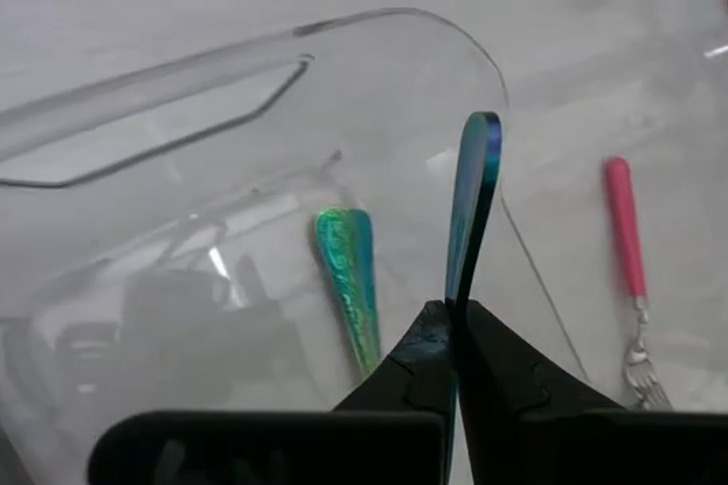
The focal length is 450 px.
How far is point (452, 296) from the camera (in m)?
0.102
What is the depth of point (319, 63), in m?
0.214
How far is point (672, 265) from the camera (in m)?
0.329
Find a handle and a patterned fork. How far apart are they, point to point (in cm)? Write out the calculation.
Handle: at (619, 185), depth ≈ 29.9 cm
Patterned fork: at (641, 376), depth ≈ 29.9 cm
Offset across the image ≈ 13.0 cm
Depth offset = 29.9 − 29.9 = 0.0 cm
Straight-line distance = √(offset across the image² + depth offset²) = √(13.0² + 0.0²) = 13.0 cm
